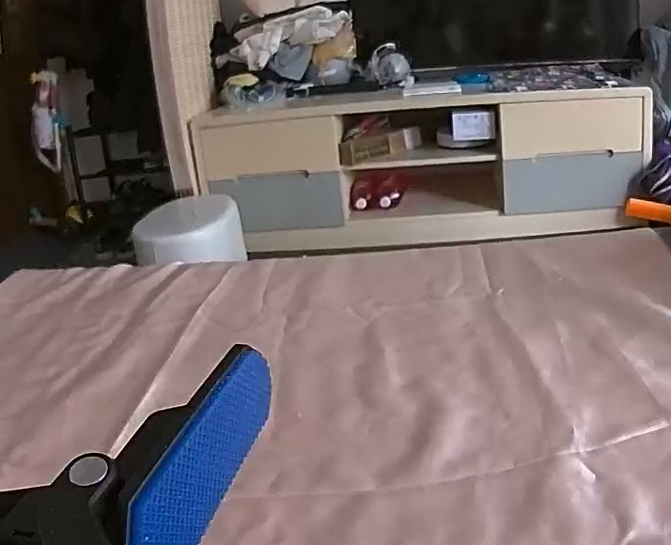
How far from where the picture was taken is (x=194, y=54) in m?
1.84

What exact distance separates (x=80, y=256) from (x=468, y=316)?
1.86 meters

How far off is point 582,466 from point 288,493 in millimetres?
217

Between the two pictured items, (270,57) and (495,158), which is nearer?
(495,158)

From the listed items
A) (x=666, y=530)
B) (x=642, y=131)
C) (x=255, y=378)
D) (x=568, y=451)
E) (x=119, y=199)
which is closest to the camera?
(x=255, y=378)

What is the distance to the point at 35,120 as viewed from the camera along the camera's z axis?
2.20 m

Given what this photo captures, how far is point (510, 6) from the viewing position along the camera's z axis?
1.83 metres

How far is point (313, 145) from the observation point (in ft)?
5.85

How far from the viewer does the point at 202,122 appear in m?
1.81

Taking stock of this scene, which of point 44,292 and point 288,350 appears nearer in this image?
point 288,350

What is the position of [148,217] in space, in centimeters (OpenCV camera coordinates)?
(-57.1, -14.6, 168.5)

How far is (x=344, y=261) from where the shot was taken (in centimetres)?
79.9

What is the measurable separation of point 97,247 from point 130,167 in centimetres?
38.7

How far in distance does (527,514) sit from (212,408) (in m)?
0.32

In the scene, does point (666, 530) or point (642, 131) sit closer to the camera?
point (666, 530)

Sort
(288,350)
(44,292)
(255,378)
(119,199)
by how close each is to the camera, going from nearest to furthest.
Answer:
(255,378) → (288,350) → (44,292) → (119,199)

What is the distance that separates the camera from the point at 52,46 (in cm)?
212.8

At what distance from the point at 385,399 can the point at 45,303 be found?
22.22 inches

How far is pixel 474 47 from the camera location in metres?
1.90

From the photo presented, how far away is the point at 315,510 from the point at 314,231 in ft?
5.01

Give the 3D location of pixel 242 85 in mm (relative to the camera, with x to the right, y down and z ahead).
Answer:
(-341, -627, 1919)

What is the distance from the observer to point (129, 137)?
7.439 ft

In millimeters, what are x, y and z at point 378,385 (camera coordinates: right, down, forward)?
(36, 104, 527)
